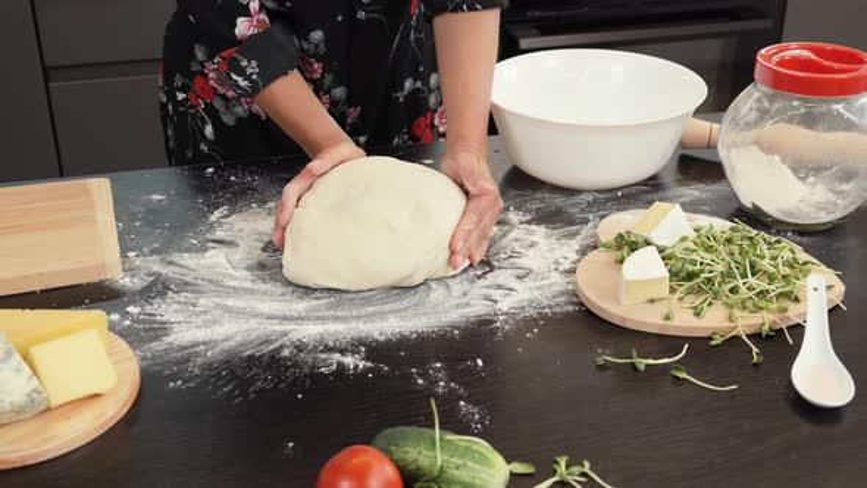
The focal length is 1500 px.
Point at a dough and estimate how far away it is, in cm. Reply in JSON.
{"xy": [373, 227], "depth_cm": 162.6}
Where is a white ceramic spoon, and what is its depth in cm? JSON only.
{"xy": [820, 356], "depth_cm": 145.6}
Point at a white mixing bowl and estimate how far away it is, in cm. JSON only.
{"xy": [592, 115], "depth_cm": 194.1}
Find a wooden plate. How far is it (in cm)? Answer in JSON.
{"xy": [650, 313], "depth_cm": 153.5}
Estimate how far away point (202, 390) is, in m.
1.443
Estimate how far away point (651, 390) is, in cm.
144.1
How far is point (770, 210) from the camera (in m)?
1.718
